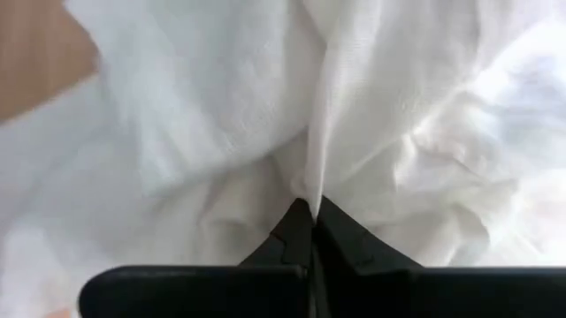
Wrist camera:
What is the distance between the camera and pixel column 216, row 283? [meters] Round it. The depth of pixel column 216, row 283 is 0.03 m.
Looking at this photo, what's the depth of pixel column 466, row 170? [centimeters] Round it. From the viewpoint of this photo, pixel column 466, row 170 is 13 cm away.
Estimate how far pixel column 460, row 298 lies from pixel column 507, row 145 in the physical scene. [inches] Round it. A string stretched from pixel column 507, row 145 to pixel column 460, row 298 would measure 5 in.
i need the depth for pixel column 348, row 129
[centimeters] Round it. Pixel column 348, row 129 appears at a camera distance of 13 cm.
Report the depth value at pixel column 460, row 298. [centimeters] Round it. The camera sees pixel column 460, row 298 at a depth of 3 cm.
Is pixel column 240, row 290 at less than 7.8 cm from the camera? yes
